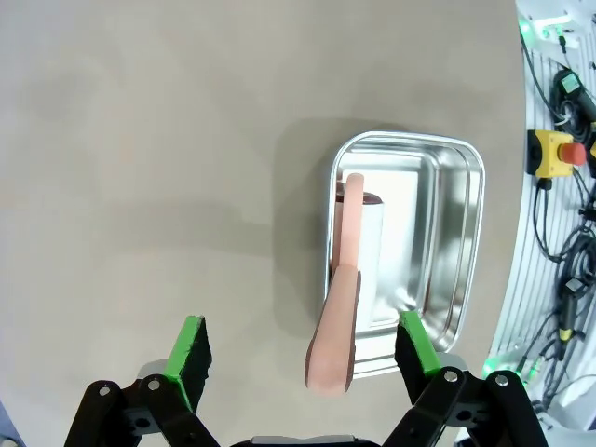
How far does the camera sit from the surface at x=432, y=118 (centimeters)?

27.2 cm

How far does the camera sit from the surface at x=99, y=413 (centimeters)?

7.8 cm

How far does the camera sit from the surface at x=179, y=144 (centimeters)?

23.2 cm

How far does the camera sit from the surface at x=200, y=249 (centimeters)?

25.3 cm

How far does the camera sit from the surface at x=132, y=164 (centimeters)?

22.6 cm

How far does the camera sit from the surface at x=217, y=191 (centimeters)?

24.6 cm

